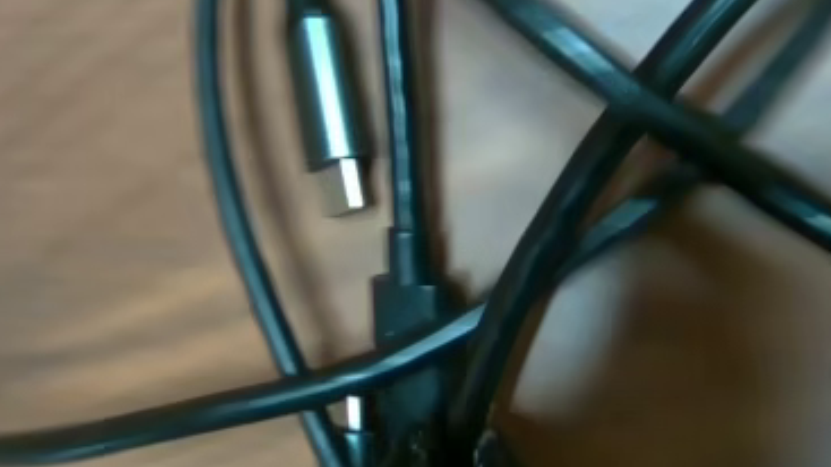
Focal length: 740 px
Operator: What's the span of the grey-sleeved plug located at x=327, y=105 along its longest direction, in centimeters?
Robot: 3.0 centimetres.
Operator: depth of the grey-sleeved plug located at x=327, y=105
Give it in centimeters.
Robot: 10.7 centimetres.
